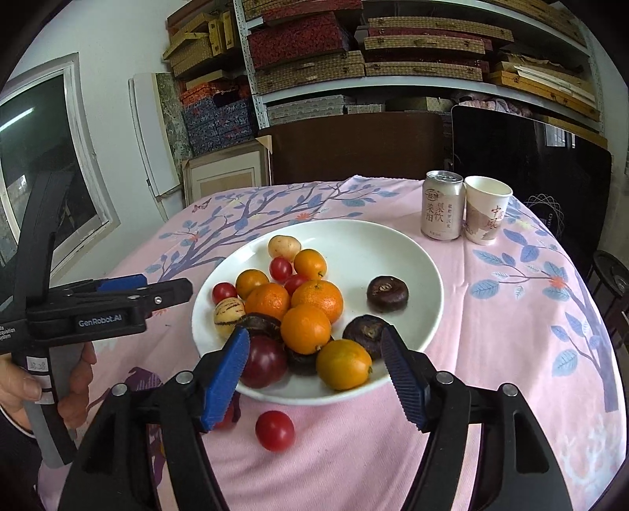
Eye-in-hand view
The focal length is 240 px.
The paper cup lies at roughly 0.236 m from the camera.
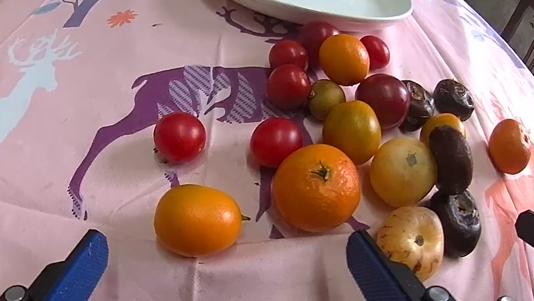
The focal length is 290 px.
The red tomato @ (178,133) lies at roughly 0.157 m from the camera.
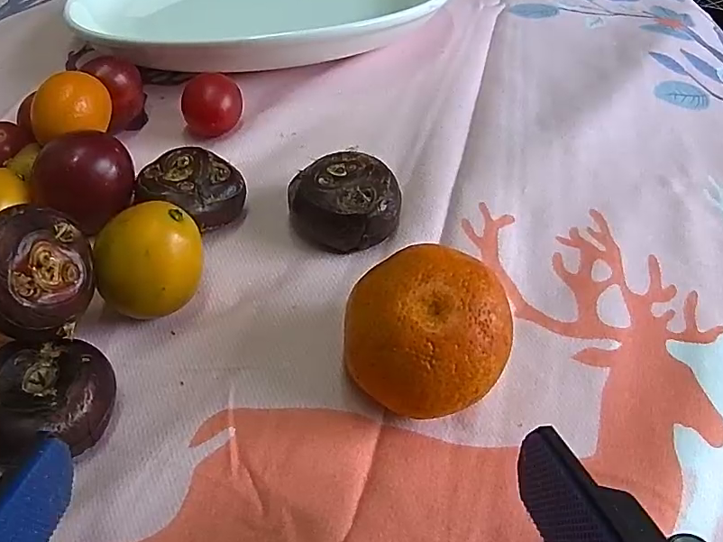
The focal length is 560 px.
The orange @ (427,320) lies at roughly 0.131 m from the camera.
